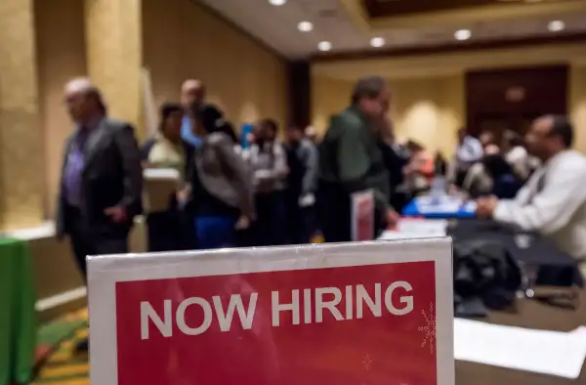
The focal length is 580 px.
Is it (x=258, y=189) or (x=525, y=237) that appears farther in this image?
(x=258, y=189)

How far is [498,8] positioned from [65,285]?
593 cm

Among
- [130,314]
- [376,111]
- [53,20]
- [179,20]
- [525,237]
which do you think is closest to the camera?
[130,314]

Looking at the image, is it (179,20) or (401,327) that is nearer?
(401,327)

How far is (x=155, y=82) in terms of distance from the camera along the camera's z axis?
502cm

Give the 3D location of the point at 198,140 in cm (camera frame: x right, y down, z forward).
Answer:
(-49, -27, 303)

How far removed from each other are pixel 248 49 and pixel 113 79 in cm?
404

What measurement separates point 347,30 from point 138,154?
228 inches

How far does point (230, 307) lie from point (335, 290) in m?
0.10

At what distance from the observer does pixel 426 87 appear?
11195 mm

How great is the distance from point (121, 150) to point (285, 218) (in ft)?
8.18

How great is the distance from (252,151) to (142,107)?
3.14 feet

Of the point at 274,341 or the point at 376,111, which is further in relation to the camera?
the point at 376,111

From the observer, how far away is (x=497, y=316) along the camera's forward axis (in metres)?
1.22

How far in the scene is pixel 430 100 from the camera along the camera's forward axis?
1120 centimetres

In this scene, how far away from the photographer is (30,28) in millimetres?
3211

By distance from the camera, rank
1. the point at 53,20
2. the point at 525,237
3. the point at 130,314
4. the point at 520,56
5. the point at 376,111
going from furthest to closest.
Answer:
the point at 520,56 → the point at 53,20 → the point at 376,111 → the point at 525,237 → the point at 130,314

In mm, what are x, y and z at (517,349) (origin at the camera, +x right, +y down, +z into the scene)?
(397, 278, 1021)

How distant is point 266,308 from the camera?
546 millimetres

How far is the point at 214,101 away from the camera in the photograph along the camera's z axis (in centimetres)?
642

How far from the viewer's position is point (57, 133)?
3.77m

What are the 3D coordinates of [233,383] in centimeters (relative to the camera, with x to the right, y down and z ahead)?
(-5, 18, 53)

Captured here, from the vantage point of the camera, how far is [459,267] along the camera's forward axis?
130 centimetres
